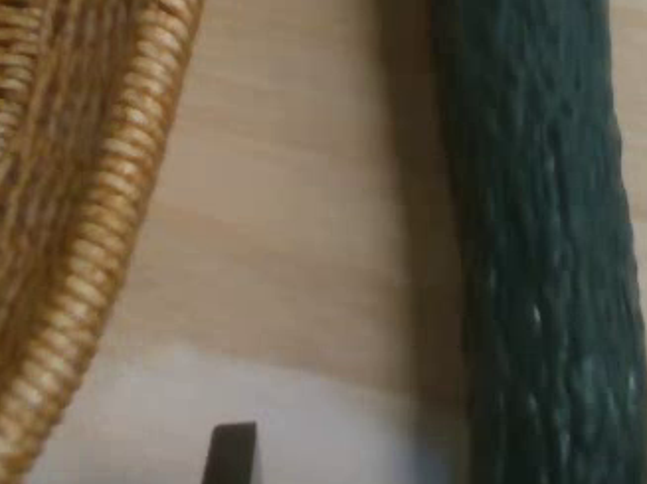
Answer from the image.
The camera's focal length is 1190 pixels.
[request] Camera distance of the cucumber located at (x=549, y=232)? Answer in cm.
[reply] Looks like 22.0 centimetres.
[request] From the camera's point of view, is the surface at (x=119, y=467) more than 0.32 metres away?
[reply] No.
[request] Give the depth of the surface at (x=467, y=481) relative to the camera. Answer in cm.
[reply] It's 24.3 centimetres away.
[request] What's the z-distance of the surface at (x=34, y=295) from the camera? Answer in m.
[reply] Somewhere near 0.234 metres.
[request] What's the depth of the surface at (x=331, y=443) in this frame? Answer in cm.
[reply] Its depth is about 24.4 centimetres.
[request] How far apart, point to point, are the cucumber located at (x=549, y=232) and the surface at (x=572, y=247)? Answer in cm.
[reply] It's about 0.5 centimetres.
